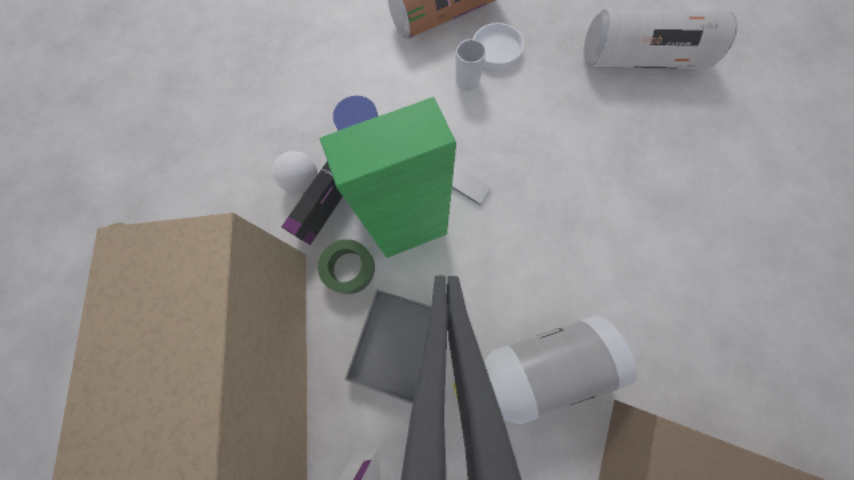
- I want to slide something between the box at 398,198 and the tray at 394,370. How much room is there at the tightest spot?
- Roughly 3 cm.
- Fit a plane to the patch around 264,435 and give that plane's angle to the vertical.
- Roughly 0°.
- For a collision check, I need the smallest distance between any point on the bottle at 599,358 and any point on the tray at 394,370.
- Roughly 2 cm.
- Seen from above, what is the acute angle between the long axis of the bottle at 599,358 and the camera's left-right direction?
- Roughly 18°.
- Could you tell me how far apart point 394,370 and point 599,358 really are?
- Roughly 17 cm.
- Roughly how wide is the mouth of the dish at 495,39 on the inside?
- Roughly 6 cm.
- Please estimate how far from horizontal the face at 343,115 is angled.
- Roughly 0°.
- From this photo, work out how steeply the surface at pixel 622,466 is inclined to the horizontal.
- Roughly 90°.
